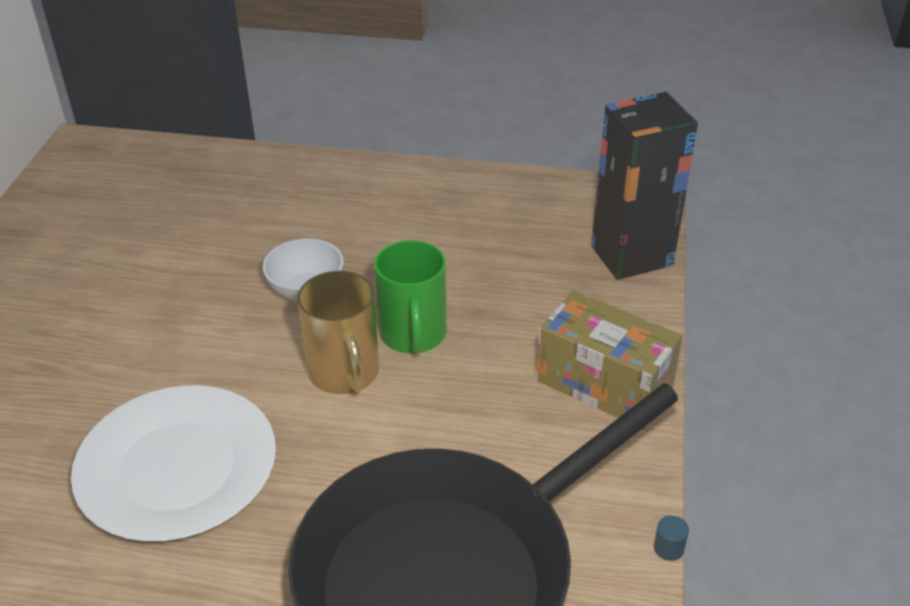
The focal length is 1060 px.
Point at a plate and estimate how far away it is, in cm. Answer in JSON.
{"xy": [172, 463], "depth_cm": 103.5}
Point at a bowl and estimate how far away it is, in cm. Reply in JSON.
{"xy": [300, 264], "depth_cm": 124.9}
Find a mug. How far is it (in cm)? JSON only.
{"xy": [340, 337], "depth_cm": 105.4}
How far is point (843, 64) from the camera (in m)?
3.50
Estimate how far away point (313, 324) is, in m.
1.05
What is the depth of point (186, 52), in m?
2.35
